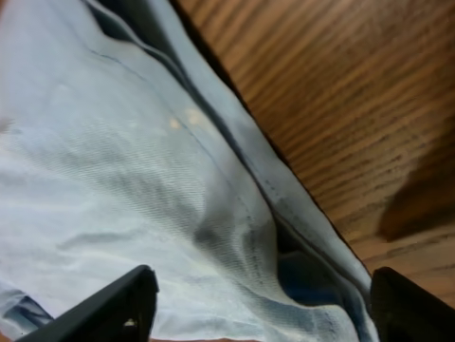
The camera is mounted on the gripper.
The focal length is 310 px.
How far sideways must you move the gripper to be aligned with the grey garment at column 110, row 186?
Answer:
0.06 metres to the left
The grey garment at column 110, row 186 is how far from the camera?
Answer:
0.12 metres
